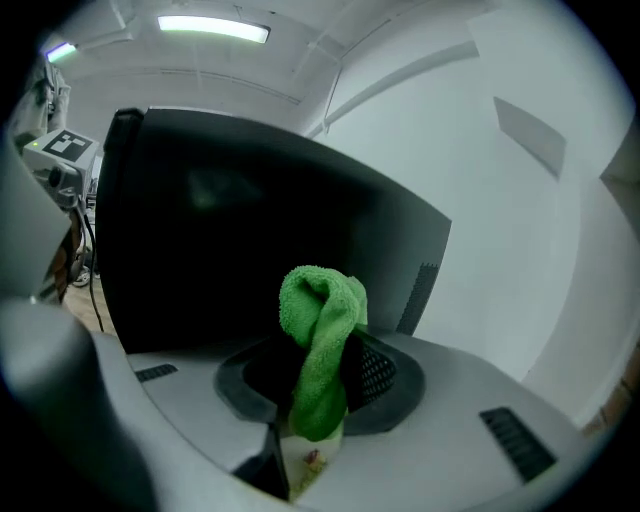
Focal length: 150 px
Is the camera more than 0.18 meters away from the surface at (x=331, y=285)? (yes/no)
no
